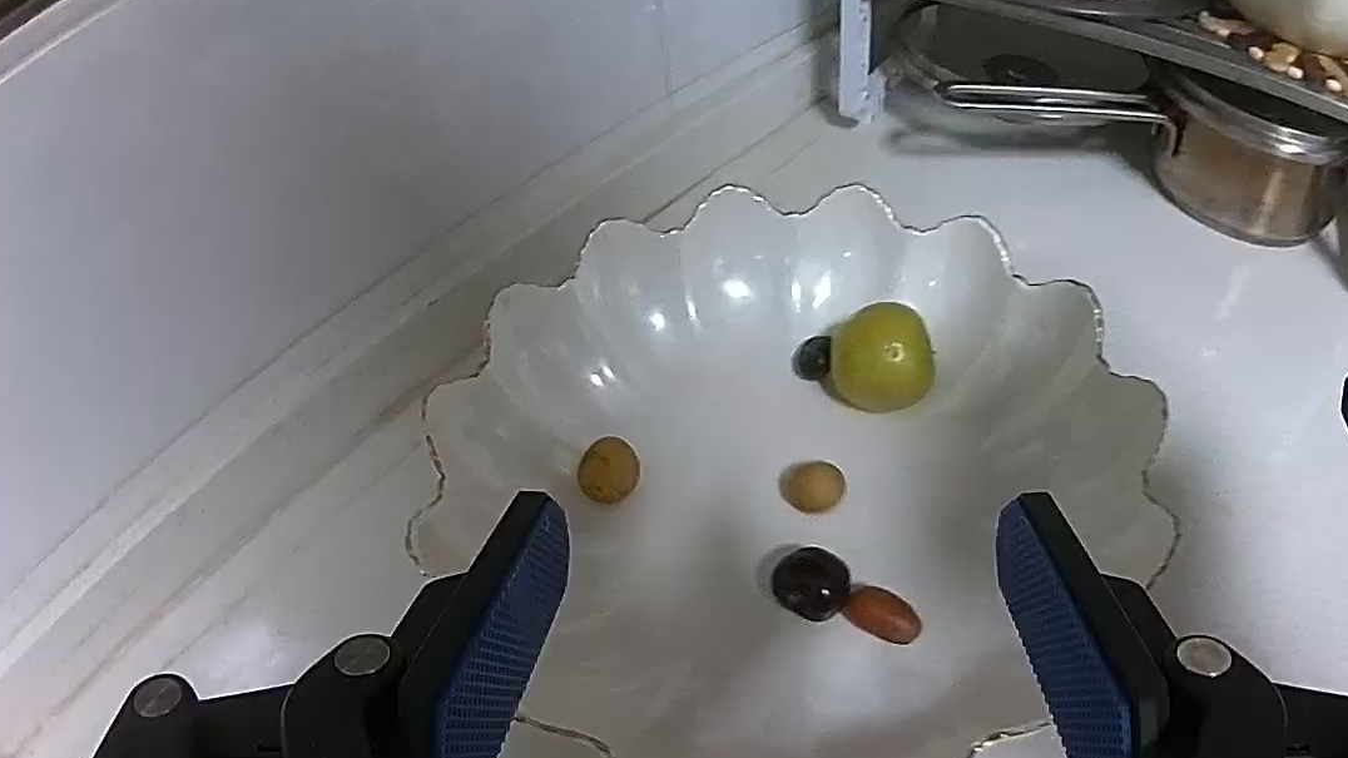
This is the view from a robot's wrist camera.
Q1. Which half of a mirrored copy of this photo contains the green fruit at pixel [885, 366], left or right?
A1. left

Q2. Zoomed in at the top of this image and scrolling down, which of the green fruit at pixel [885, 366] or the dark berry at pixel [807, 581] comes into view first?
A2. the green fruit

